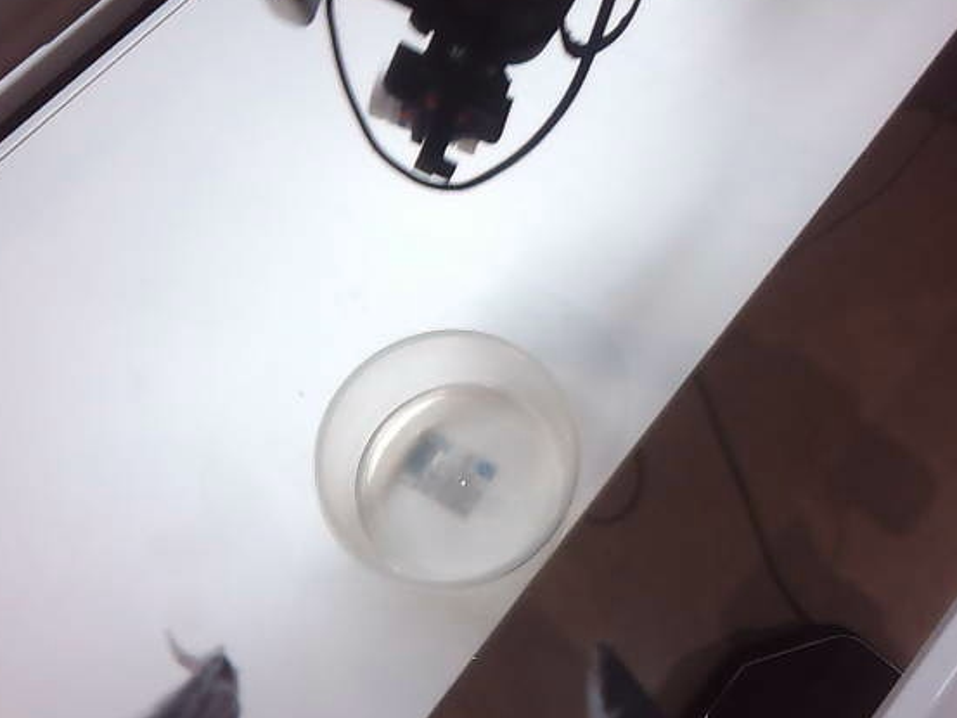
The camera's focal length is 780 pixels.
**How far must the end effector move forward until its tips are level with the box at pixel (447, 457)? In millimetres, please. Leave out the unit.**
367

